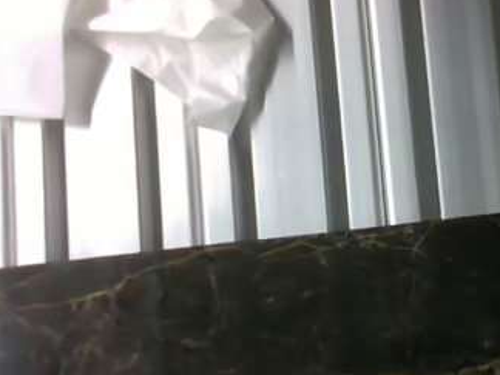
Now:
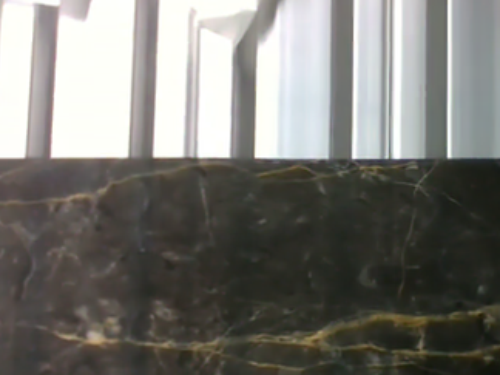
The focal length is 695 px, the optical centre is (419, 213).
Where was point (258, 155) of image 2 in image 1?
[261, 236]
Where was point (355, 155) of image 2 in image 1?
[352, 226]
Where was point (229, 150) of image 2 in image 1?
[233, 236]
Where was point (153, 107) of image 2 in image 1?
[159, 202]
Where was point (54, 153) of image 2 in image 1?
[72, 255]
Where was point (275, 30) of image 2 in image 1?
[265, 116]
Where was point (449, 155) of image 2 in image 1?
[443, 216]
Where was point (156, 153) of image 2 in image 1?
[166, 245]
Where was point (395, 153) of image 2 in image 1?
[391, 221]
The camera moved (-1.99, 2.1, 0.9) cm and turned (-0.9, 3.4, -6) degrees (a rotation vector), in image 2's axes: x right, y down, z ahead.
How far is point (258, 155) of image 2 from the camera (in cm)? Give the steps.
Match in image 1: (261, 236)
Lens distortion: small
Without the rotation = (261, 236) rotated by (0.9, -3.4, 6) degrees = (216, 206)
Parallax in y = 206 - 155 = 51 px
Pixels from centre = 206 - 213 = -7 px
Depth = (focal length · move down - pixels from centre · move ahead) / parallax = (695 · 2.1 - (-7) · 0.9) / 51 = (1459.5 - (-6.3)) / 51 = 1465.8 / 51 = 28.7 cm
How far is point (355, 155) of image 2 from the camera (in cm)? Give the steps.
Match in image 1: (352, 226)
Lens distortion: small
Without the rotation = (352, 226) rotated by (0.9, -3.4, 6) degrees = (310, 206)
Parallax in y = 206 - 155 = 51 px
Pixels from centre = 206 - 213 = -7 px
Depth = (focal length · move down - pixels from centre · move ahead) / parallax = (695 · 2.1 - (-7) · 0.9) / 51 = (1459.5 - (-6.3)) / 51 = 1465.8 / 51 = 28.7 cm
